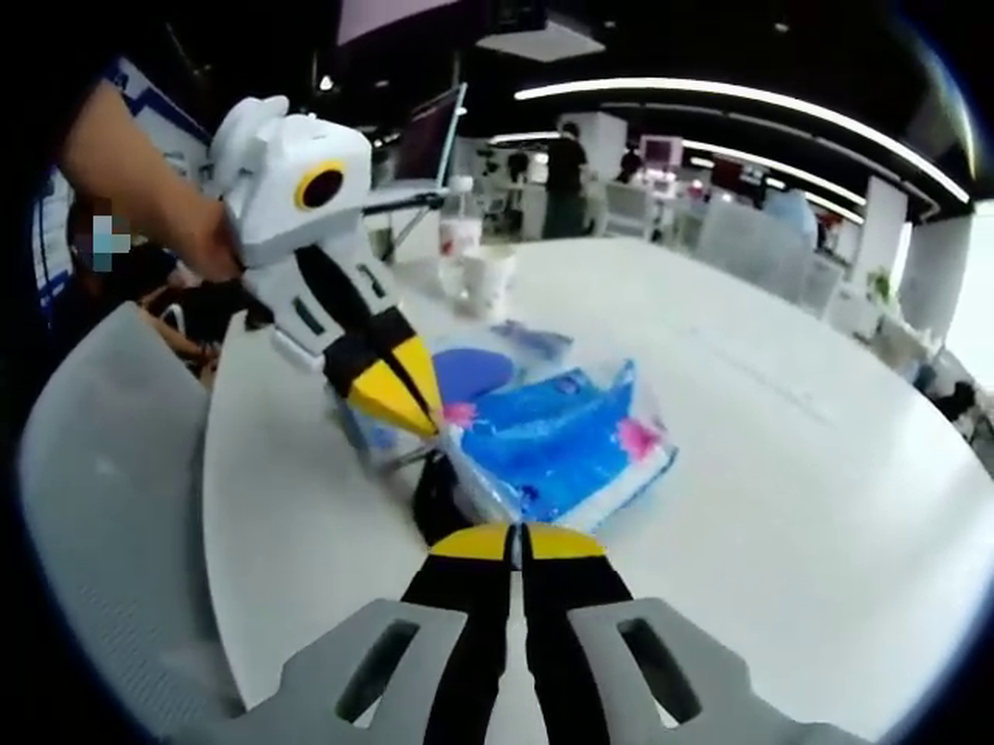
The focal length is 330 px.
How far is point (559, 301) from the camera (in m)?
0.475
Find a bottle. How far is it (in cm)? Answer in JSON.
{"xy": [460, 218], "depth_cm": 41.2}
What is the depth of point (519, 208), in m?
4.346
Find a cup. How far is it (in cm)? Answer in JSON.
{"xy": [488, 264], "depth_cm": 37.0}
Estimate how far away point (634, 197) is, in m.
2.271
